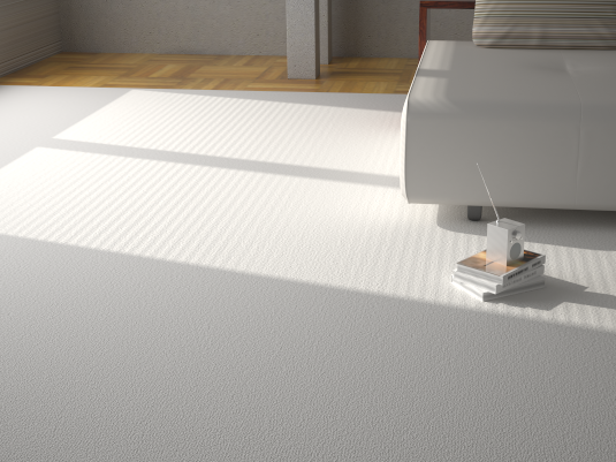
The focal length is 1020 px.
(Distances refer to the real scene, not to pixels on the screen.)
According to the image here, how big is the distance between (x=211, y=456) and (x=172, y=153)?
291cm

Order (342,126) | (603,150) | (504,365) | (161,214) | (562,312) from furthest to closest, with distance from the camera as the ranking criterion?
(342,126), (161,214), (603,150), (562,312), (504,365)

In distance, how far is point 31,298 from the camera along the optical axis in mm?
3466

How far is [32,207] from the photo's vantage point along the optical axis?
174 inches

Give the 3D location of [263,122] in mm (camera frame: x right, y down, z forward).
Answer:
(-258, -626, 5863)

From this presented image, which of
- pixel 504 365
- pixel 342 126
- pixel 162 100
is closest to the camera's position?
pixel 504 365

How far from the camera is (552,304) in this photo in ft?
11.0

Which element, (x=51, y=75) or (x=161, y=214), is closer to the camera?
(x=161, y=214)

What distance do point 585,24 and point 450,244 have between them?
172 centimetres

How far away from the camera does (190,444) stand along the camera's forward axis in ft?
8.45

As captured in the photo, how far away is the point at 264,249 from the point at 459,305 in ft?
2.86

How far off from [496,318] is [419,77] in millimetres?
1468

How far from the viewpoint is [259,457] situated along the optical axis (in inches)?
98.6

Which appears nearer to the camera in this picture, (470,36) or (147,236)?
(147,236)

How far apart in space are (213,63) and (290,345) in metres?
4.95

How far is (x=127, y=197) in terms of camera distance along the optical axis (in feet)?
14.9

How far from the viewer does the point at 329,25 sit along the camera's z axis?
7.63 metres

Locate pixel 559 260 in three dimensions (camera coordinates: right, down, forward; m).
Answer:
(0.92, 0.11, 3.72)

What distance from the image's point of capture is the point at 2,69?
7.32 m

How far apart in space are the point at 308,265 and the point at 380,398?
101cm

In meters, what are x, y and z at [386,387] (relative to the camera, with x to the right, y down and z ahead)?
(0.22, 0.43, 2.83)

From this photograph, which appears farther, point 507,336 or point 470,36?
point 470,36

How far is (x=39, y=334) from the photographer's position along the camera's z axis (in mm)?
3198
